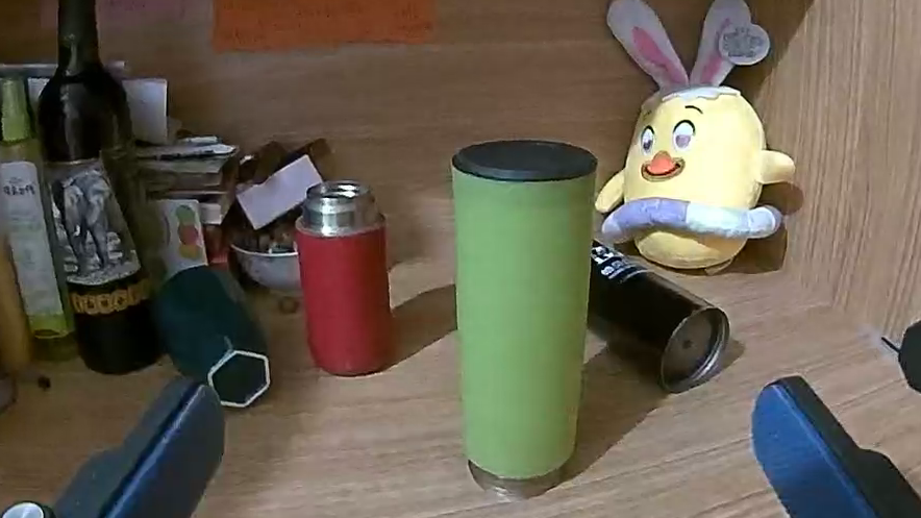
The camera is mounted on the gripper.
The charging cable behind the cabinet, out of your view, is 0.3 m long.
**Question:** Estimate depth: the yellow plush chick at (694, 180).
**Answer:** Estimated at 54.8 cm.

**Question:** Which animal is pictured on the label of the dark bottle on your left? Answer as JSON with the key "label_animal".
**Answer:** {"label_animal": "elephant"}

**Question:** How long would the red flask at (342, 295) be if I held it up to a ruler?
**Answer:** close to 13.3 cm

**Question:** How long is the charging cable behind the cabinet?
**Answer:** 0.3 m

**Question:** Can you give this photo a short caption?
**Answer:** Tumblers, bottles and a plush toy

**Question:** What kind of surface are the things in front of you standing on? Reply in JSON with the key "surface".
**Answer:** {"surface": "light wood-grain surface"}

